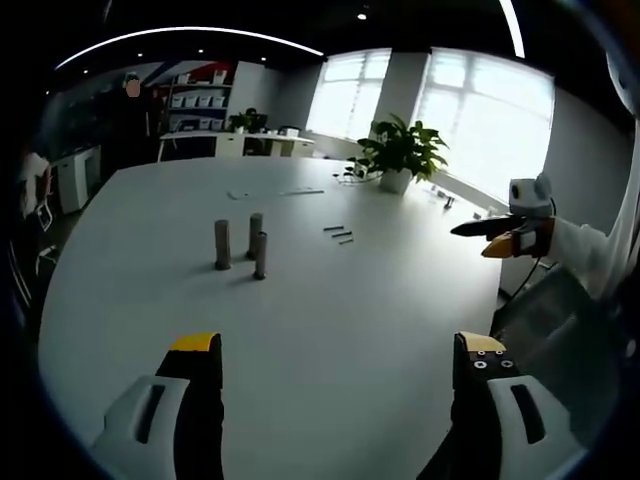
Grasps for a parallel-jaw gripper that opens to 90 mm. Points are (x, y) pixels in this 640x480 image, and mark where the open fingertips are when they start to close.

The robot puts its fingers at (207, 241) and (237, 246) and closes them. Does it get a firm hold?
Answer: Yes

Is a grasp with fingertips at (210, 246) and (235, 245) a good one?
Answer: Yes

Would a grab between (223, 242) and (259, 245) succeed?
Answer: No

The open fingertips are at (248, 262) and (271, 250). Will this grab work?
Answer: Yes

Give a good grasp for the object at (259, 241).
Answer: [[249, 249], [272, 262]]

